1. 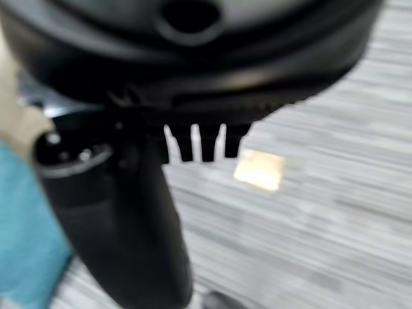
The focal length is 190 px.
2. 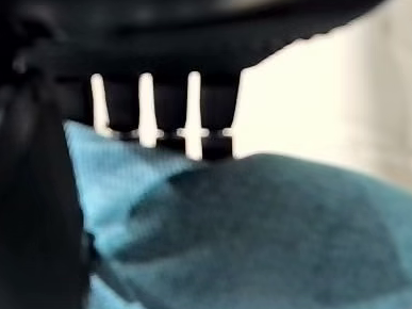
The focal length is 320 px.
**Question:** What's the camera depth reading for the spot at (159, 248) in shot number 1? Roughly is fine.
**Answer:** 78 millimeters.

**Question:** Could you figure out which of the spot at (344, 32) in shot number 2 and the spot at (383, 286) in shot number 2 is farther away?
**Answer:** The spot at (344, 32) in shot number 2.

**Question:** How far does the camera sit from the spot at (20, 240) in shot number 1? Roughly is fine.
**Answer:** 511 millimeters.

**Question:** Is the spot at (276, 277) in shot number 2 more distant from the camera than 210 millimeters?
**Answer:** Nope.

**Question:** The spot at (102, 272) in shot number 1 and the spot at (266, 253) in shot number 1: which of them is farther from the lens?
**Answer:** The spot at (266, 253) in shot number 1.

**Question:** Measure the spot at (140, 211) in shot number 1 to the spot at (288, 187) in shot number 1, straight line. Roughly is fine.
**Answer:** 648 millimeters.

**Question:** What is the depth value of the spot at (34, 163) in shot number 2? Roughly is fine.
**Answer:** 60 millimeters.

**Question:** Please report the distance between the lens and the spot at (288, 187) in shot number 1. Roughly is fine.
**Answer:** 640 millimeters.

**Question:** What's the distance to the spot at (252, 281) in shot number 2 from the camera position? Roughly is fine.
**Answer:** 105 millimeters.

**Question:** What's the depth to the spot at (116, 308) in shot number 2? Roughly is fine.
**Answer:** 96 millimeters.

